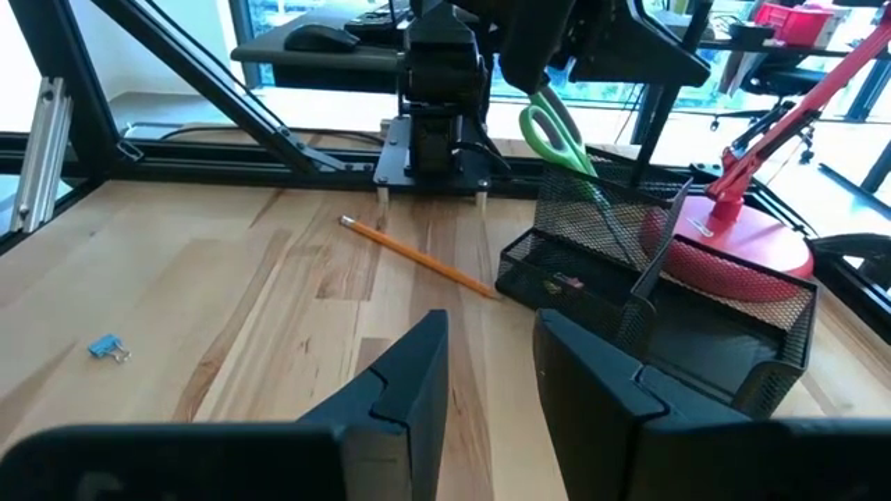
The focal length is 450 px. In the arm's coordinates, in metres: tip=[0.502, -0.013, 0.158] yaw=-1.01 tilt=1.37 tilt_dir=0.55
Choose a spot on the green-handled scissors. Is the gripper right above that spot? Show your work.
Green-handled scissors: at (558, 132)
Where the gripper would land: below the image
Gap right in the image ~ 0.071 m
Gap up in the image ~ 0.263 m
Image right, in the arm's axes = (cos(yaw), sin(yaw)) = (cos(-1.01), sin(-1.01)) = (0.532, -0.847)
Image up, in the arm's axes = (-sin(yaw), cos(yaw)) = (0.847, 0.532)
Move = gap right * image right + gap up * image up = 0.071 * (0.532, -0.847) + 0.263 * (0.847, 0.532) = (0.261, 0.080) m
Goal = tip + move = (0.502, -0.013) + (0.261, 0.080) = (0.763, 0.067) m
Length of the move = sqrt(0.261**2 + 0.080**2) = 0.273 m
Lined up (within 0.02 m)? 0.273 >= 0.02, so no
